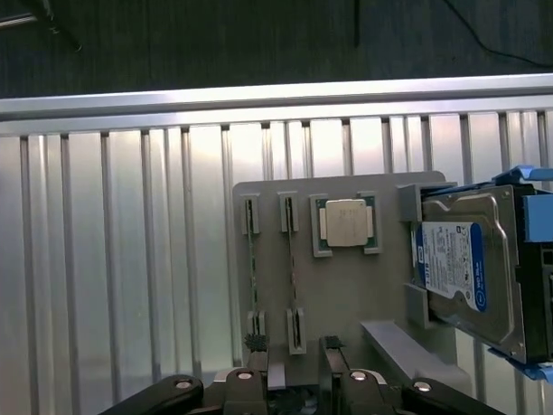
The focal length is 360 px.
the grey plastic parts holder near (386, 305) further from lens than the blue label near (463, 264)
Write 1 for yes and 0 for no.
1
the spot at pixel (286, 33) further from lens than the ram near (252, 273)
Write 1 for yes and 0 for no.
1
the spot at pixel (102, 50) further from lens than the spot at pixel (124, 349)
Write 1 for yes and 0 for no.
1
Find the depth of the spot at pixel (26, 404).
33.8 centimeters.
How far away does the square silver processor chip near (345, 223) sit from the point where this was shot?
33.0 centimeters.
The spot at pixel (308, 139): less than 16 centimeters from camera? Write 1 for yes and 0 for no.
0
